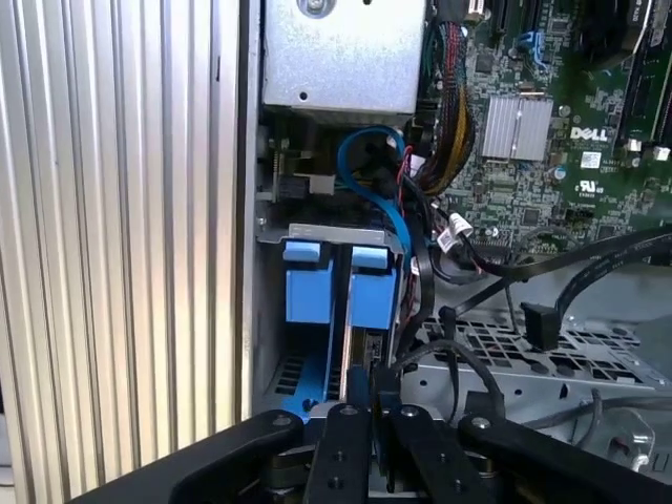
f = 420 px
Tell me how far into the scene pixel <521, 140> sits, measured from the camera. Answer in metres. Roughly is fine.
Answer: around 0.29 metres
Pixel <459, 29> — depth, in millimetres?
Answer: around 224 millimetres
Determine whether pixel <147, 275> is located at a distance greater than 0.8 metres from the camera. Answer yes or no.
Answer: no
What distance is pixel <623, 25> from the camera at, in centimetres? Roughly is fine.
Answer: around 22 centimetres
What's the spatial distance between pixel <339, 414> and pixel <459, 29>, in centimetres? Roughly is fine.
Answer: around 21 centimetres
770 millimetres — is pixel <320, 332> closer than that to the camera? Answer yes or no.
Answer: yes
